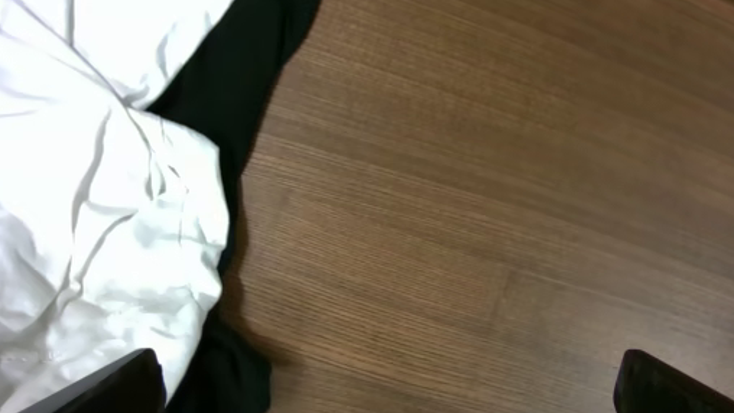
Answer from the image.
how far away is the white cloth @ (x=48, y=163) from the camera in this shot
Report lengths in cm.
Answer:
around 26.6 cm
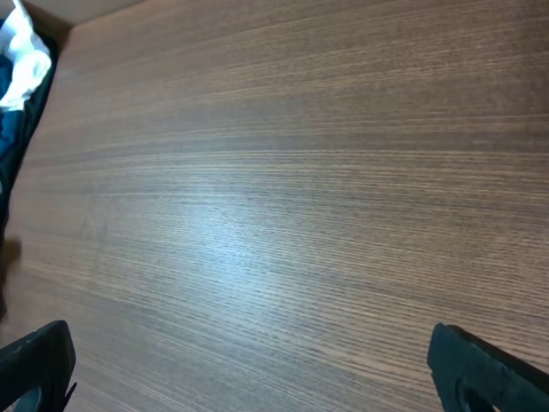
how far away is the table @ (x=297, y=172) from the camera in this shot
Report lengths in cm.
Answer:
around 29.8 cm
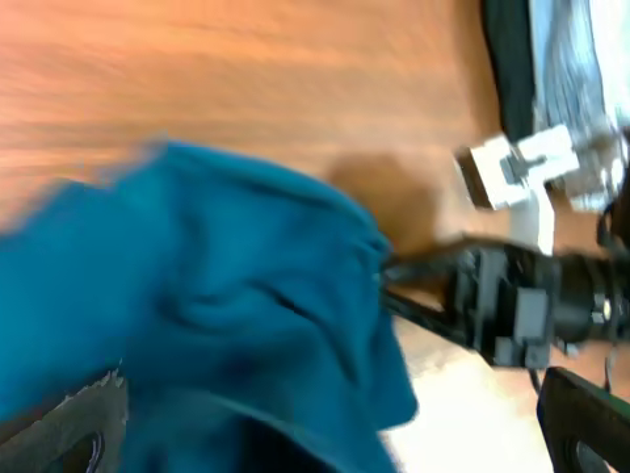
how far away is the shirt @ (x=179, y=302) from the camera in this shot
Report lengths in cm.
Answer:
around 23.1 cm
